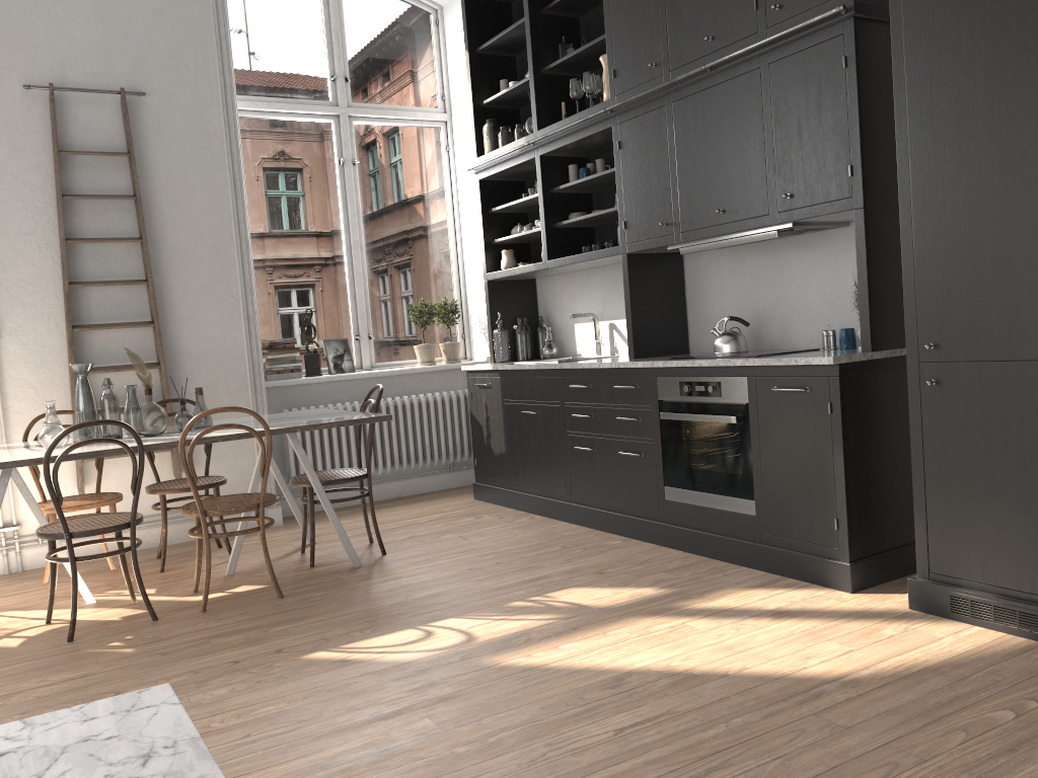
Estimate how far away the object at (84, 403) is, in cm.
449.0
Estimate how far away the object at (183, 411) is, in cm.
461.0
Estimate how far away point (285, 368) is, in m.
6.28
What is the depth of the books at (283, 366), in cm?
631.0
